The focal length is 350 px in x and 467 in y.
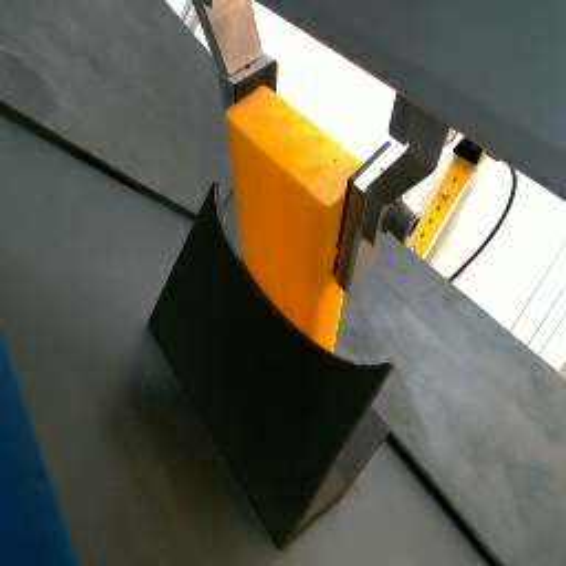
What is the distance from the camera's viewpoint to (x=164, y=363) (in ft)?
0.613

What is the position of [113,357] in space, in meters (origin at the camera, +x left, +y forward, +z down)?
(0.077, 0.163, 0.025)

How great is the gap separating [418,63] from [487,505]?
33.9 centimetres

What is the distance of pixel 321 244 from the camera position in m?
0.121

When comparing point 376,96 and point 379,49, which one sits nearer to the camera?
point 379,49

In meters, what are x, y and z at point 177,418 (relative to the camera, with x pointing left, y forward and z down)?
(0.046, 0.162, 0.047)

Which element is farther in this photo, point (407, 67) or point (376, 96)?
point (376, 96)

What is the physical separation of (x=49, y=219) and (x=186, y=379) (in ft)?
0.397

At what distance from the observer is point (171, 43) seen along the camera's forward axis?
17.78 inches

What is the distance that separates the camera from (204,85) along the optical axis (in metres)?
0.502

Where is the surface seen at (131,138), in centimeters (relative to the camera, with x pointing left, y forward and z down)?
(16.3, 38.7, -12.4)

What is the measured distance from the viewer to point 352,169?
114 mm

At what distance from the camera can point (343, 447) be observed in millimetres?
138

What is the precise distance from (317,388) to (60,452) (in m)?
0.094

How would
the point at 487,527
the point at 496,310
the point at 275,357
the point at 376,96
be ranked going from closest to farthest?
the point at 275,357, the point at 487,527, the point at 496,310, the point at 376,96

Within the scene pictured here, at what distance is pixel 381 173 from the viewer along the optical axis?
104 millimetres

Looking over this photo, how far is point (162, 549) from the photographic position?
0.110 meters

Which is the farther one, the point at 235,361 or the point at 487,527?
the point at 487,527

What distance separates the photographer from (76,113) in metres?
0.333

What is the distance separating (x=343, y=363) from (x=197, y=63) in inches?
18.22

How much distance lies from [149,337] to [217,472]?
0.074 metres

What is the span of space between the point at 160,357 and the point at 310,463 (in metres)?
0.094

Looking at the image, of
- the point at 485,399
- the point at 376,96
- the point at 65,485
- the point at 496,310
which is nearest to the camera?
the point at 65,485
